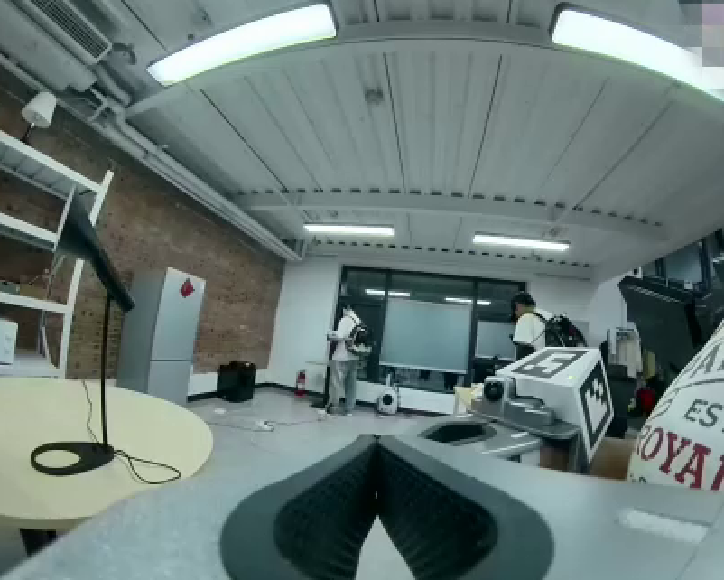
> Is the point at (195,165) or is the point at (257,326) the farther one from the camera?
The point at (257,326) is further.
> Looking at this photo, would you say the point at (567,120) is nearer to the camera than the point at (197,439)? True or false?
False
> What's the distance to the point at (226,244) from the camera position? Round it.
About 3.7 metres.
